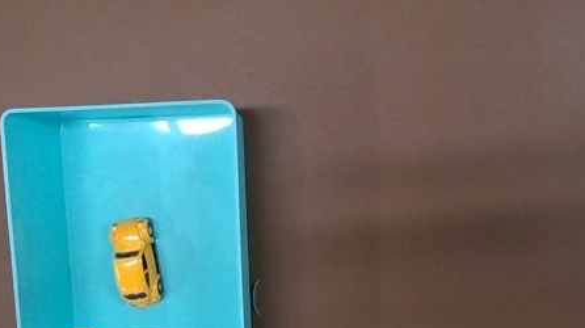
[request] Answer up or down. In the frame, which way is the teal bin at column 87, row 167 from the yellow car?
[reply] up
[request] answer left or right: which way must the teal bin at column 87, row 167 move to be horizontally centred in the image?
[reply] right
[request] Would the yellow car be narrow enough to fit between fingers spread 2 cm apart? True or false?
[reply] false
